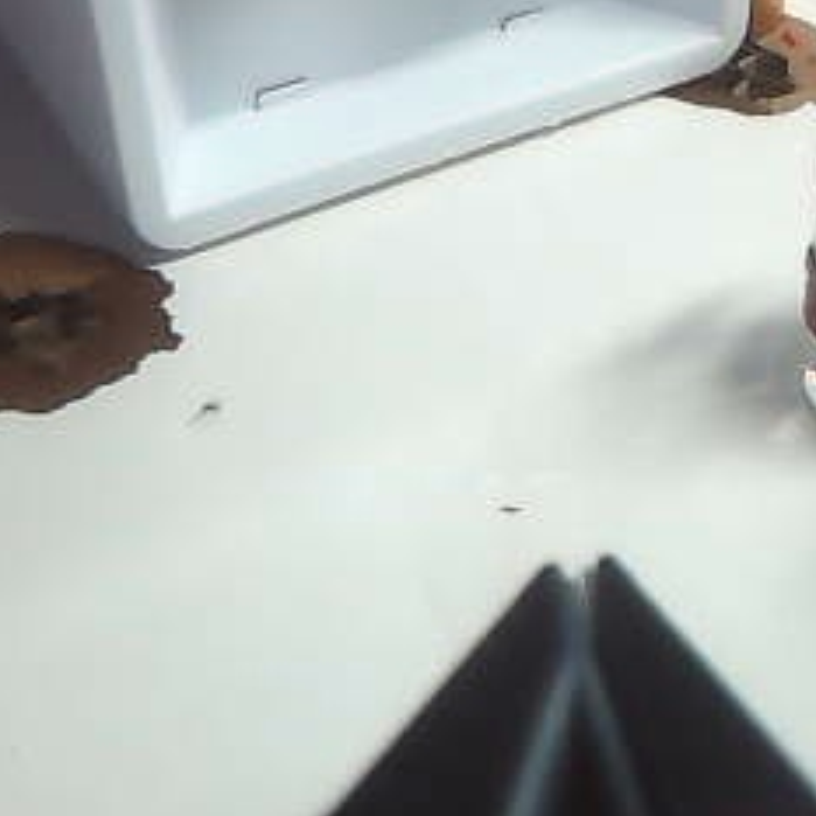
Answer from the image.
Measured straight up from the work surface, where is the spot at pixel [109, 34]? 8.7 cm
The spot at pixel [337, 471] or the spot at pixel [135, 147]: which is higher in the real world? the spot at pixel [135, 147]
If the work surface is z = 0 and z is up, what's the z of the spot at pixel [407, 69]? 2.3 cm
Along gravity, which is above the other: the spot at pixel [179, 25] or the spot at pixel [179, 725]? the spot at pixel [179, 25]
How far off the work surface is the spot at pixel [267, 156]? 2.1 cm
